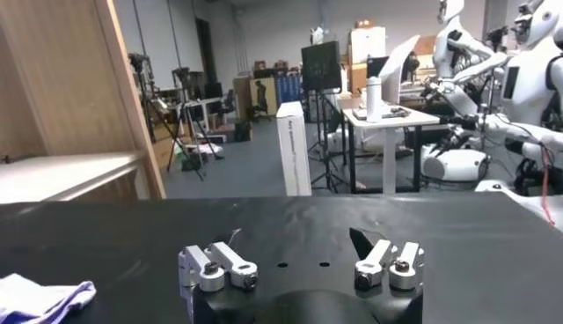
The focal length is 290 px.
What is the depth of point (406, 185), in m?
2.59
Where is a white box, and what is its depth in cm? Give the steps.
Pixel: (290, 113)
Edges: (281, 151), (306, 148)
Size in pixels = sqrt((306 - 281)^2 + (151 - 148)^2) = 25 px
Real size: about 10.9 cm
Distance = focal length * real size / size in pixels = 290 * 10.9 / 25 = 126.4 cm
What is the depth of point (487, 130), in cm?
130.6
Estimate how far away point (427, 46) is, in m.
6.49
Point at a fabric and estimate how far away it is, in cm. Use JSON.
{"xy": [33, 304], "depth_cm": 32.7}
